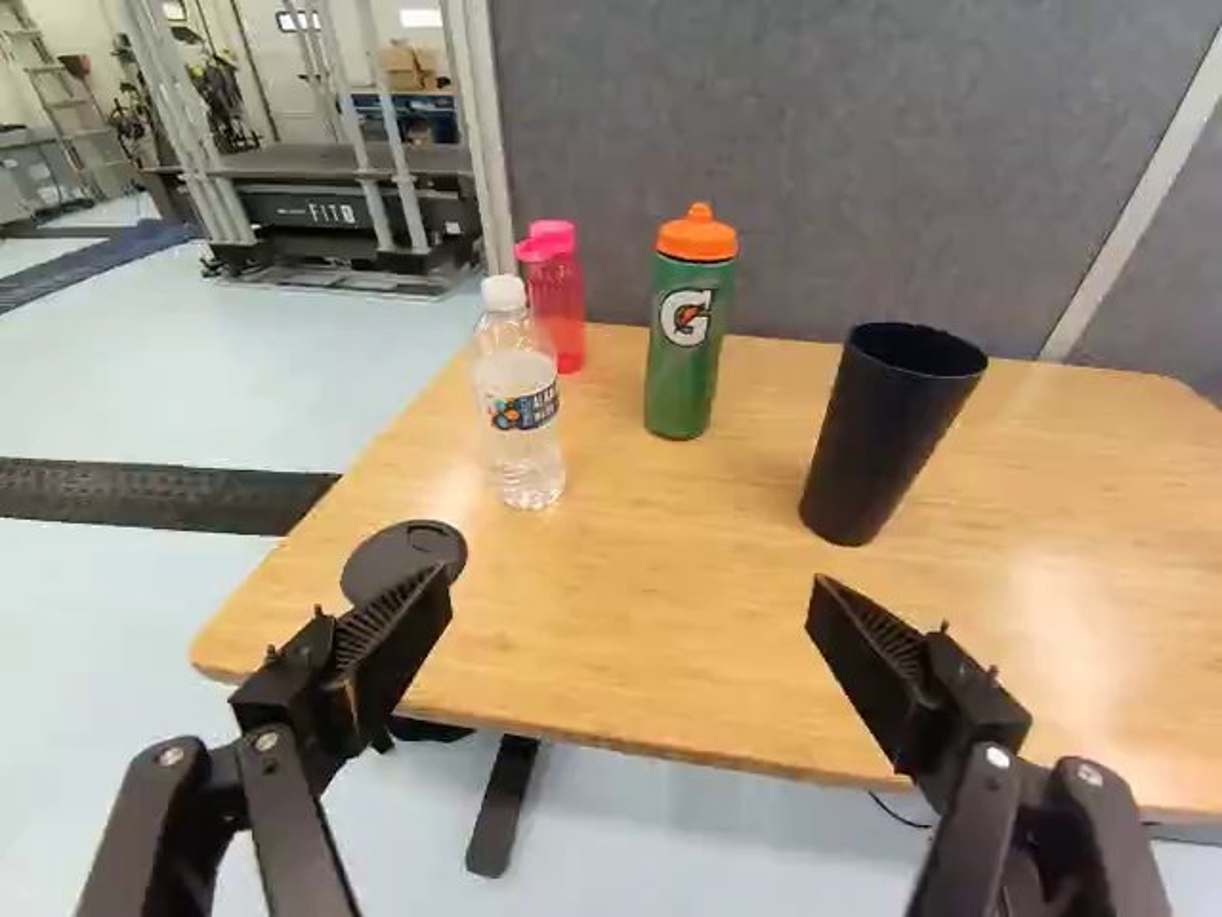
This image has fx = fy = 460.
Question: How far should the jaws open to grab the black tumbler?
Answer: 0.079 meters

Question: bigger one? the black tumbler vs the green bottle at 684,358
Answer: the green bottle

Question: Distance from camera: which is greater, the grey partition or the bench?
Answer: the grey partition

